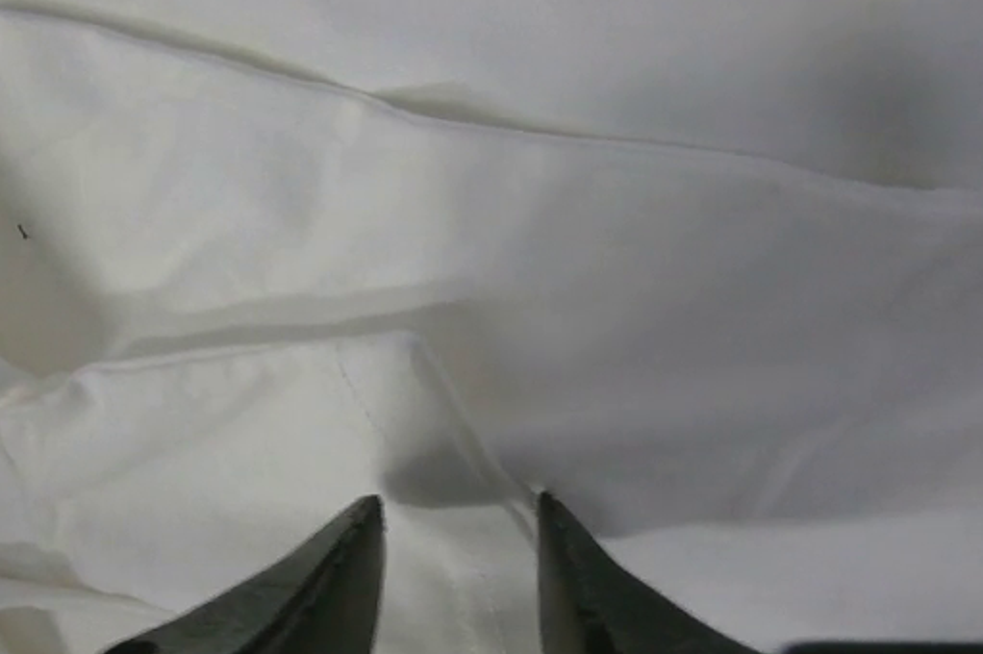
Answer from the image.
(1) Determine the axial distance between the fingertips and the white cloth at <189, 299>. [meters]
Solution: roughly 0.040 m
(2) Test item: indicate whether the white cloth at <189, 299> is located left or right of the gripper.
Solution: left
